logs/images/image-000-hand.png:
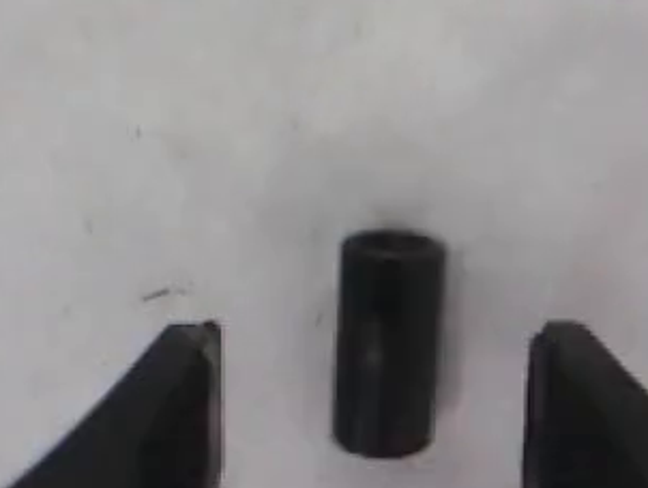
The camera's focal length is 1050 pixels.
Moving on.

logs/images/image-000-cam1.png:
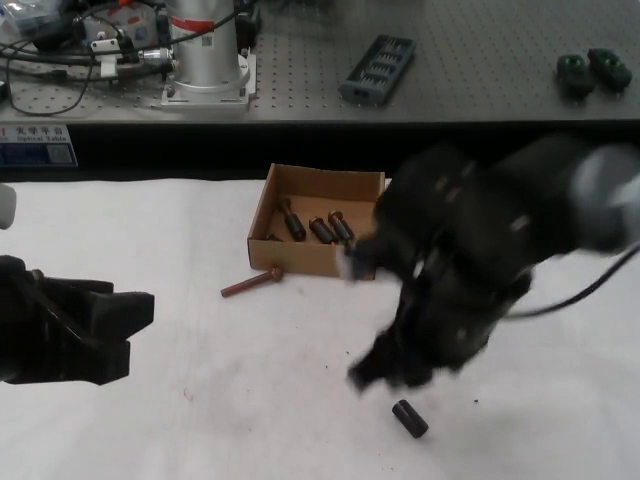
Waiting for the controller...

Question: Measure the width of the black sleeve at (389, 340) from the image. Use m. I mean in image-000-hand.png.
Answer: 0.020 m.

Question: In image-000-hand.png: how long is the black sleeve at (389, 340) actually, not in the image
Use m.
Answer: 0.043 m.

